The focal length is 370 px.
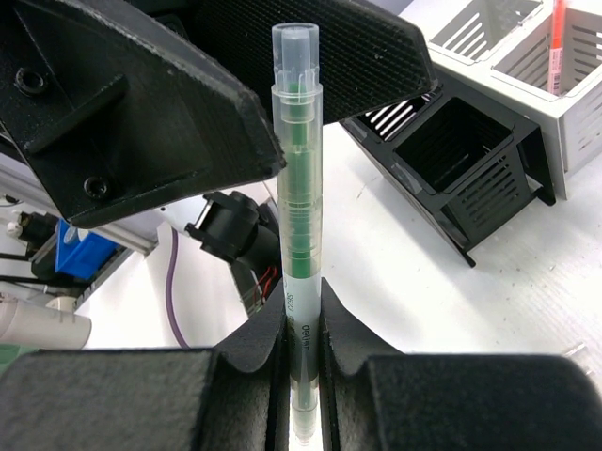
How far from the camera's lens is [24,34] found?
10.2 centimetres

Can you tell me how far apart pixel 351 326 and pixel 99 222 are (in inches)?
3.23

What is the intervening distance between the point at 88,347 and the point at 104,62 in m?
0.860

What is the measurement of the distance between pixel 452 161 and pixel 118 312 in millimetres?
717

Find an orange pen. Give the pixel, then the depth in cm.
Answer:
(558, 47), 32.5 cm

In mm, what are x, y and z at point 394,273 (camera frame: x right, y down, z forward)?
(104, 52, 448)

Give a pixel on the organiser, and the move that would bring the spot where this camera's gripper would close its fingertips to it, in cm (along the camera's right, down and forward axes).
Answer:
[460, 159], offset (17.0, -9.8, 25.9)

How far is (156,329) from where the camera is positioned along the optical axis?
67.2 centimetres

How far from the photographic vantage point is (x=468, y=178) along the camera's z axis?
0.985 feet

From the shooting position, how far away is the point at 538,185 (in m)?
0.386

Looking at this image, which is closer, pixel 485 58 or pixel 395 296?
pixel 485 58

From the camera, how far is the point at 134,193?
4.45 inches

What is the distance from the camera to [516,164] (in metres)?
0.323

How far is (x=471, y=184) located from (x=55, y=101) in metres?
0.301

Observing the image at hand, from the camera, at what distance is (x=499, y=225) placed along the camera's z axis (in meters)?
0.392

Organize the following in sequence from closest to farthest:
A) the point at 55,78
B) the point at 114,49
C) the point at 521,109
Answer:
1. the point at 114,49
2. the point at 55,78
3. the point at 521,109

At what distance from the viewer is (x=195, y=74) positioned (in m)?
0.078

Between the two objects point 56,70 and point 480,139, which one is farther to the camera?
point 480,139

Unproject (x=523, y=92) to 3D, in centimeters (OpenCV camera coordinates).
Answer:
(17.8, -11.5, 30.4)

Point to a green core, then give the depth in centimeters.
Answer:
[296,189], 7.6 centimeters
